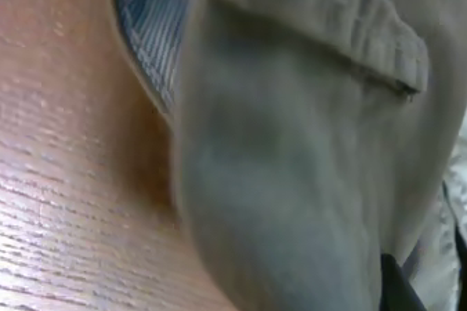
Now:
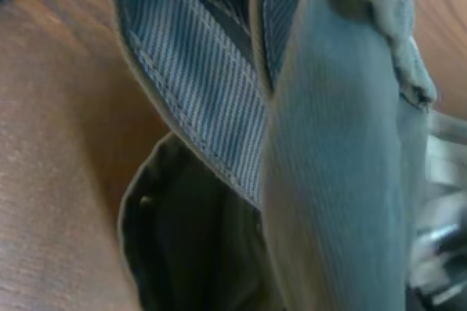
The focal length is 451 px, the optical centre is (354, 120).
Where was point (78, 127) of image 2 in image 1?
[129, 85]
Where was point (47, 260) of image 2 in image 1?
[105, 259]
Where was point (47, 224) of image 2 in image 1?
[101, 214]
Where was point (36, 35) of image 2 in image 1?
out of view
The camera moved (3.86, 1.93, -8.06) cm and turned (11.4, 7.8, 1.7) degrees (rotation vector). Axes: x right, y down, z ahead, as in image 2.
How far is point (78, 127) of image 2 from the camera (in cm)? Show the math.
Match in image 1: (129, 85)
Lens distortion: small
Without the rotation = (129, 85) rotated by (-11.4, -7.8, -1.7) degrees = (45, 184)
Disparity in y = 184 − 127 = 57 px
Pixels from centre = 184 − 120 = 64 px
Depth = (focal length × move down − pixels from centre × move ahead) / disparity = (451 × 1.93 − 64 × (-8.06)) / 57 = (870.43 − (-515.84)) / 57 = 1386.27 / 57 = 24.3 cm
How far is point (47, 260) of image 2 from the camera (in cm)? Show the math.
Match in image 1: (105, 259)
Lens distortion: too large to triangulate
Depth ≈ 22.8 cm
